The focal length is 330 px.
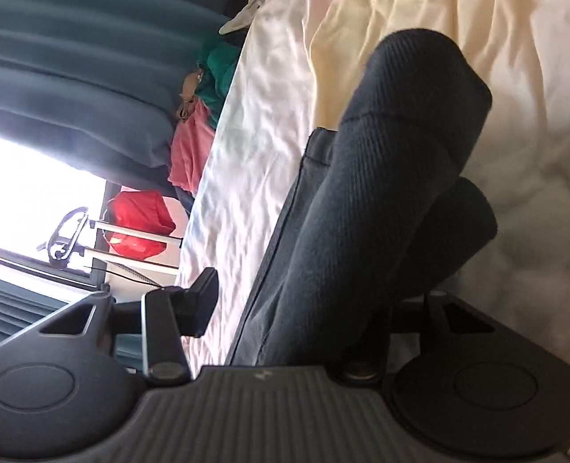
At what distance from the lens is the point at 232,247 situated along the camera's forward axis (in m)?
0.446

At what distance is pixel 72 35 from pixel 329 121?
1.747 meters

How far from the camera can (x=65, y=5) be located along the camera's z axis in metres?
1.157

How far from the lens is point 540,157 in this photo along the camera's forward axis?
11.8cm

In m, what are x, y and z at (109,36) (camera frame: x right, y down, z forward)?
(-0.907, -1.001, 1.322)

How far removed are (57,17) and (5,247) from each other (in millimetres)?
1460

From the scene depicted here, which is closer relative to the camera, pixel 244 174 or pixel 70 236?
pixel 244 174

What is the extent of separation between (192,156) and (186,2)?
884 millimetres

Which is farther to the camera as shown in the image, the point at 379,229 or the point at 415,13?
the point at 415,13

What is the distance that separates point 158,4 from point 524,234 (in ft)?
6.169

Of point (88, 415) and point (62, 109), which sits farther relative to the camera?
point (62, 109)

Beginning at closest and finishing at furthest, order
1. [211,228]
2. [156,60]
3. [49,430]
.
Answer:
[49,430] < [211,228] < [156,60]

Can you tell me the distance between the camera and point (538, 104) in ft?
0.387

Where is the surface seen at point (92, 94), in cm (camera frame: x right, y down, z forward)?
(-97.7, -68.1, 137.0)

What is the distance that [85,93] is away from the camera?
1355 millimetres

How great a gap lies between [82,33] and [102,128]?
55.0cm

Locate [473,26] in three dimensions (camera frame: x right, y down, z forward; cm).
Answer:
(12.0, -12.3, 15.1)

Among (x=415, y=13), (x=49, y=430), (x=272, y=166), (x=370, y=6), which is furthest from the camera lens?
(x=272, y=166)

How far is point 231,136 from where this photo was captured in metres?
0.526

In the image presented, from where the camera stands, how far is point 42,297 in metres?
1.602

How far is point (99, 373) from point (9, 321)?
2.400m

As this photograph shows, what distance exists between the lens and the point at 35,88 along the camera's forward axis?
1234 mm

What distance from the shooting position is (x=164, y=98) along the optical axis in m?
1.535
